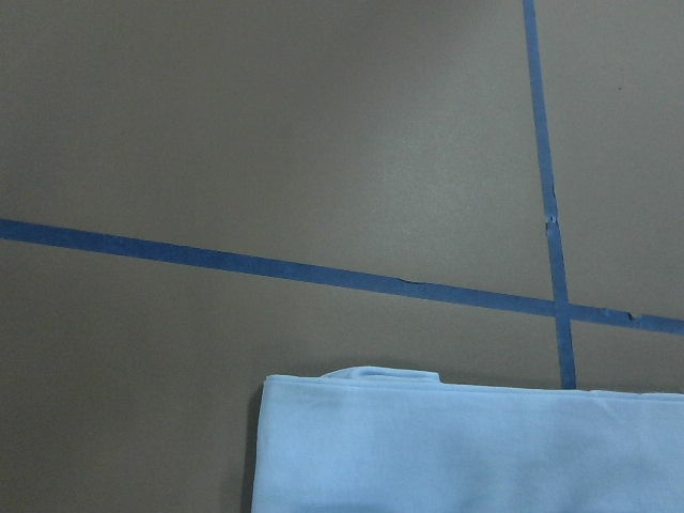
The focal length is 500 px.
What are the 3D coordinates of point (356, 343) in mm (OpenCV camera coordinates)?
(7, 44, 262)

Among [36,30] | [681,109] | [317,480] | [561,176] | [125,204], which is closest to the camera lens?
[317,480]

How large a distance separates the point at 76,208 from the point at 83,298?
0.159 feet

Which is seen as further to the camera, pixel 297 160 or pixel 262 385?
pixel 297 160

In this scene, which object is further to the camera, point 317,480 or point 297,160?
point 297,160

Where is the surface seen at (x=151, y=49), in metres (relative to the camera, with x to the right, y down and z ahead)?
(-0.114, -0.125, 0.297)

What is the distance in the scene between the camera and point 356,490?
0.229 meters

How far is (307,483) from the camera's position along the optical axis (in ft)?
0.740

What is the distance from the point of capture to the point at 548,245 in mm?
314

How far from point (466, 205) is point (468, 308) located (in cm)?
6.6

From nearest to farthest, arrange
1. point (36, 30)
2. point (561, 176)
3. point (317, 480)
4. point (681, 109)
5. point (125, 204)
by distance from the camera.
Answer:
point (317, 480)
point (125, 204)
point (36, 30)
point (561, 176)
point (681, 109)

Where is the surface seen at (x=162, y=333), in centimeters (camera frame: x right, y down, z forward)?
(-8.7, 3.6, 24.1)

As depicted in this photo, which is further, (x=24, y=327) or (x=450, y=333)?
(x=450, y=333)

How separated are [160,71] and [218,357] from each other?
6.82 inches

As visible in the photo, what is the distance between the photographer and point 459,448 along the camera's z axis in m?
0.247

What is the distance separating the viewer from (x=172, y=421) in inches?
9.02

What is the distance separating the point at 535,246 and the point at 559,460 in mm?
125

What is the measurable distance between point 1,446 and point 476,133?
311mm

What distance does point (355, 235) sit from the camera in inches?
11.16

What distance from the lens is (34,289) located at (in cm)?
23.5

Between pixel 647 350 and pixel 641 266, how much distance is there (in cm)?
5.6

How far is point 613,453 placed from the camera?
266mm

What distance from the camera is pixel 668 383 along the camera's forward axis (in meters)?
0.298
